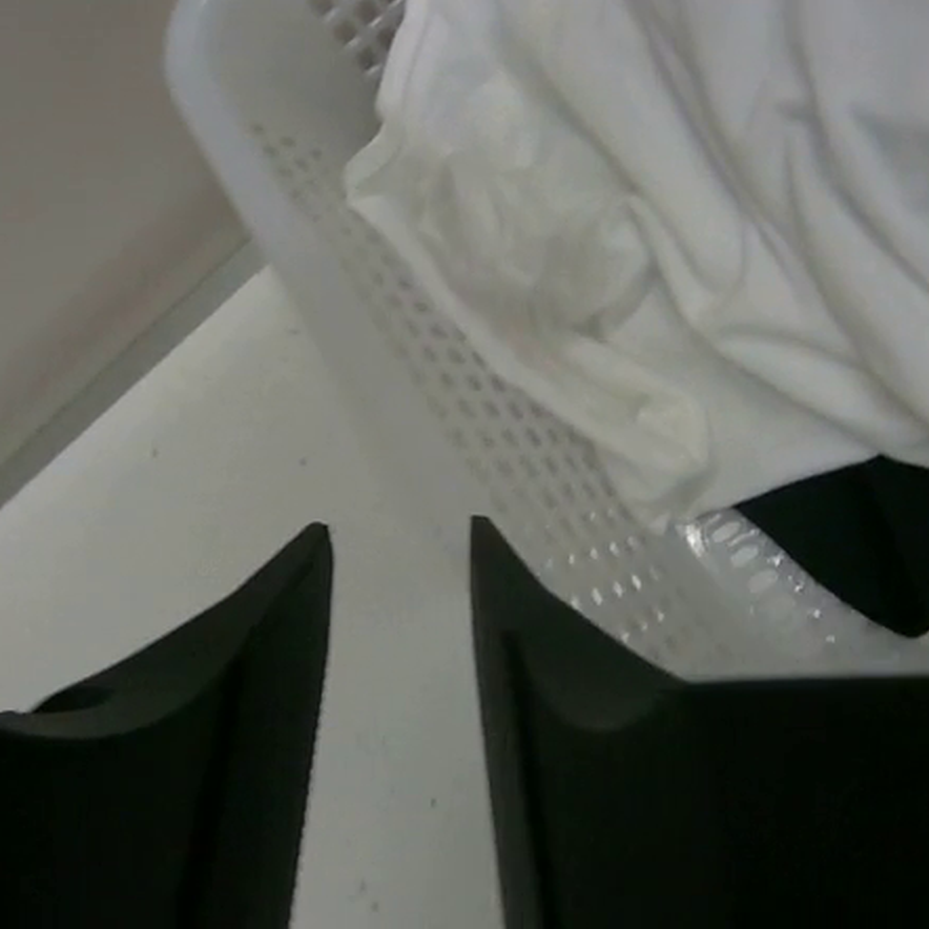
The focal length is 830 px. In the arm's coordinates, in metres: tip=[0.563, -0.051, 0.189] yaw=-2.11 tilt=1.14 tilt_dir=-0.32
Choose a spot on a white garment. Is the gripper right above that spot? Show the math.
White garment: pixel (513, 219)
Going straight down, the gripper lands at: (606, 574)
Gap right in the image ~ -0.006 m
Gap up in the image ~ 0.104 m
Image right, in the arm's axes = (cos(yaw), sin(yaw)) = (cos(-2.11), sin(-2.11)) = (-0.513, -0.858)
Image up, in the arm's axes = (-sin(yaw), cos(yaw)) = (0.858, -0.513)
Move = gap right * image right + gap up * image up = -0.006 * (-0.513, -0.858) + 0.104 * (0.858, -0.513) = (0.092, -0.048) m
New position = tip + move = (0.563, -0.051) + (0.092, -0.048) = (0.655, -0.099) m
Distance to move = sqrt(0.092**2 + (-0.048)**2) = 0.104 m
Lined up (within 0.02 m)? 0.104 >= 0.02, so no
